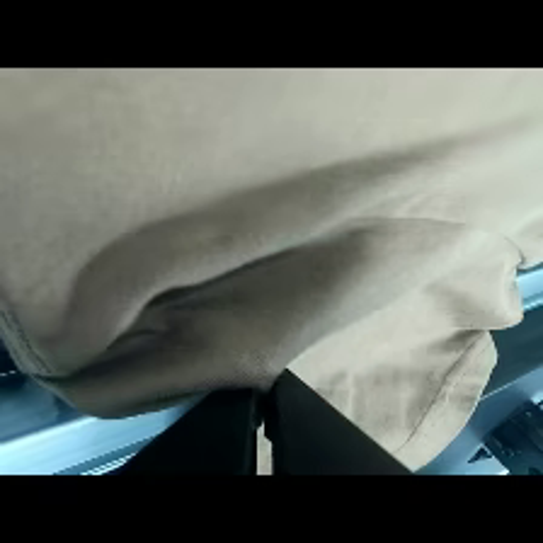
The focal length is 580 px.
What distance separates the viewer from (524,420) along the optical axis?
1.183 feet

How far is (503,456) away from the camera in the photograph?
0.37 m
